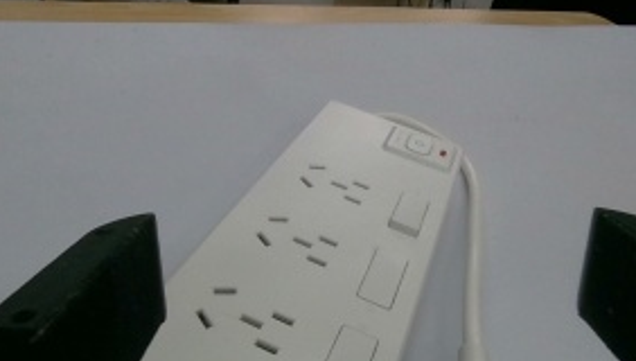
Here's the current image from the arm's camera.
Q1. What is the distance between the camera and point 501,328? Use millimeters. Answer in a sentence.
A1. Point 501,328 is at a depth of 214 millimetres.

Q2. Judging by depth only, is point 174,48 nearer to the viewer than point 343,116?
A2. no

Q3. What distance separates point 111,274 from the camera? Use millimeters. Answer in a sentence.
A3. In camera coordinates, point 111,274 has a depth of 78 millimetres.

